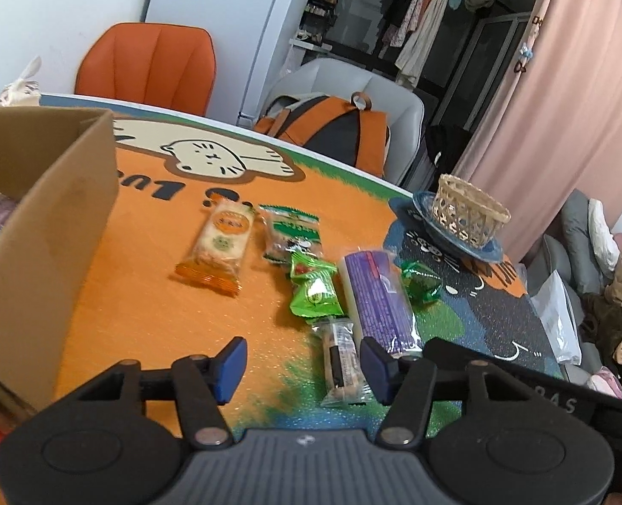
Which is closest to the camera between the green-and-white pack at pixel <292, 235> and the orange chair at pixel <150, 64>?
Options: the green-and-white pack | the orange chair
the green-and-white pack
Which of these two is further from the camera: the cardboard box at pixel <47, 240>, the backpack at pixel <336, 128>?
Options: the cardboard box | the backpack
the backpack
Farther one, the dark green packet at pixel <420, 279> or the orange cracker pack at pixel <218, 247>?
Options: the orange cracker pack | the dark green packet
the dark green packet
